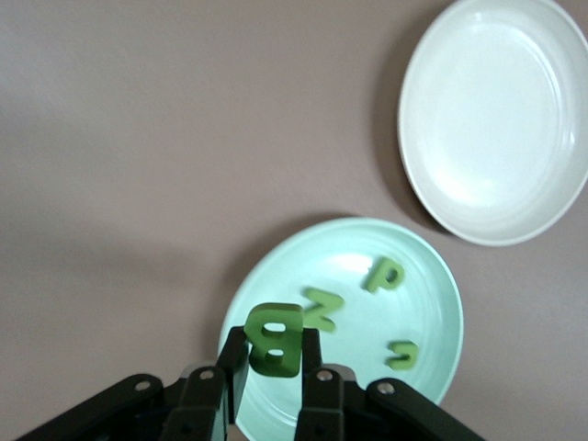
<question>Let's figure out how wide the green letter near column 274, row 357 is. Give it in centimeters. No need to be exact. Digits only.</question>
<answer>2</answer>
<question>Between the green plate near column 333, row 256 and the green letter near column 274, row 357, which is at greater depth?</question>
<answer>green plate</answer>
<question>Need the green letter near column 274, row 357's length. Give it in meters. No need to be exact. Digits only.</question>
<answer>0.03</answer>
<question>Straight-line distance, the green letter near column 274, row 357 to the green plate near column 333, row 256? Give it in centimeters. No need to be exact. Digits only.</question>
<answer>14</answer>
